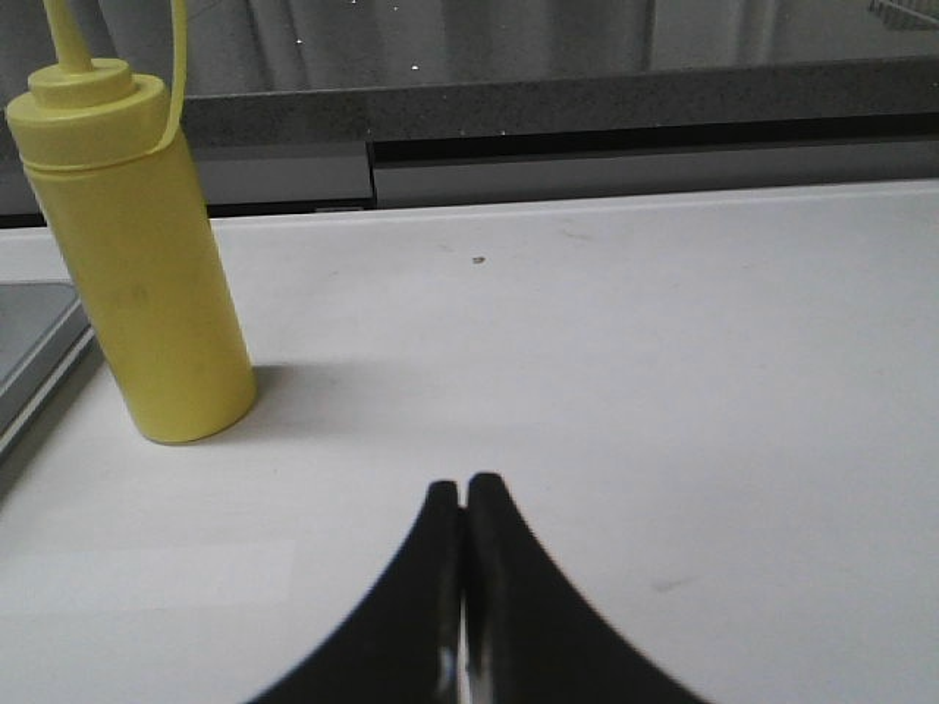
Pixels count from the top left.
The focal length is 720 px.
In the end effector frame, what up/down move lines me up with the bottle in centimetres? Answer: Up by 3.3 centimeters.
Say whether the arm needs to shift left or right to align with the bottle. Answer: Left.
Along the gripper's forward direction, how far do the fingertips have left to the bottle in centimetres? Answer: 17.9 centimeters.
